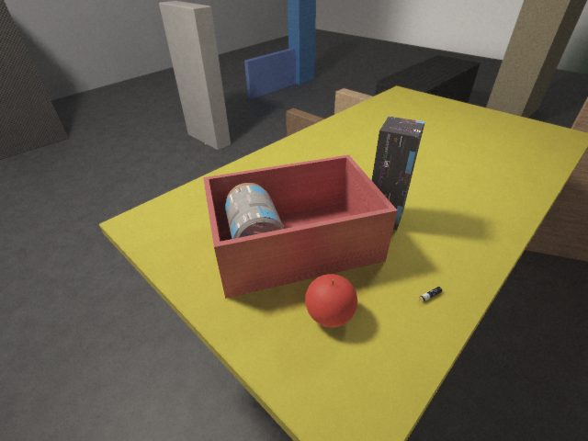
est. distance the box near x=397, y=160 to point x=25, y=96 (centimetres): 265
est. distance the jar near x=251, y=211 to point x=303, y=269 (centimetres): 13
est. distance point x=100, y=220 to point x=423, y=186 (centimetres): 163
est. distance point x=384, y=180 to point x=134, y=397 (centimetres): 103
larger camera distance the jar near x=251, y=211 or point x=134, y=397: point x=134, y=397
depth reading for point x=384, y=180 (centimetres): 65
farther from viewpoint the box near x=397, y=160 vs point x=100, y=220: point x=100, y=220
